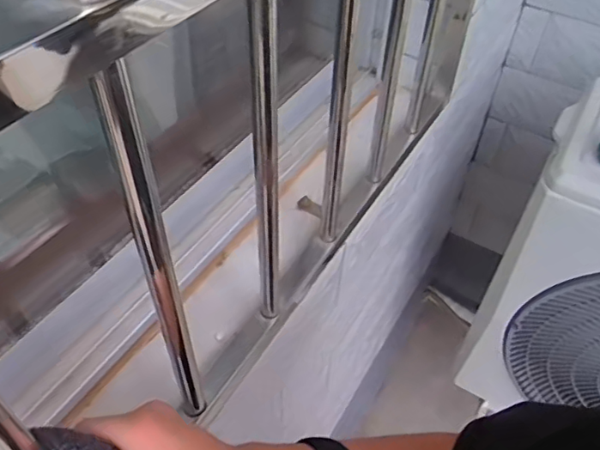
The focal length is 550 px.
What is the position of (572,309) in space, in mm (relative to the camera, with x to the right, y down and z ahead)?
(424, 131, 845)

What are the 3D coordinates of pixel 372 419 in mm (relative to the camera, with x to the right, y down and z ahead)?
(213, 572, 1625)

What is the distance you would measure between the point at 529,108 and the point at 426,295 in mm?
666

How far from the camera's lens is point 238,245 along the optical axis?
0.648m

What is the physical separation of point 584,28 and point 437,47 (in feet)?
1.447

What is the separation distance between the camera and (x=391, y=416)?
164.5 centimetres

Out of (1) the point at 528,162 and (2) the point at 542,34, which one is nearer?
(2) the point at 542,34

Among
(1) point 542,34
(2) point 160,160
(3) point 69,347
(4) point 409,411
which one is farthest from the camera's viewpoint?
(4) point 409,411

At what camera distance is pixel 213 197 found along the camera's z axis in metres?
0.704

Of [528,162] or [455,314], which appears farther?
[455,314]

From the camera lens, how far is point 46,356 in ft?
1.683

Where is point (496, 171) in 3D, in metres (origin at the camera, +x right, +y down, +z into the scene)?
(0.513, -0.140, 1.427)

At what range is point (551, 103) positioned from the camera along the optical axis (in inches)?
47.43

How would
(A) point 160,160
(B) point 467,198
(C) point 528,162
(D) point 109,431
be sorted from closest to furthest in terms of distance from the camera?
(D) point 109,431
(A) point 160,160
(C) point 528,162
(B) point 467,198

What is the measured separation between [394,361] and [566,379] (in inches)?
29.01

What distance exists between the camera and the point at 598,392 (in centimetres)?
93.7

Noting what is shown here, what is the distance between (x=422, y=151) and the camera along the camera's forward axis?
2.843 ft

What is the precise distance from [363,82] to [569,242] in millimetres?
403

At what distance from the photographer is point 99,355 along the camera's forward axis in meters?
0.542

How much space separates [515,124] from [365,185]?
0.752 m

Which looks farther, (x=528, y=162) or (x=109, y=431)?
(x=528, y=162)

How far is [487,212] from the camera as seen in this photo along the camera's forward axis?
1.497 metres

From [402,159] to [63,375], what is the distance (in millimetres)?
502
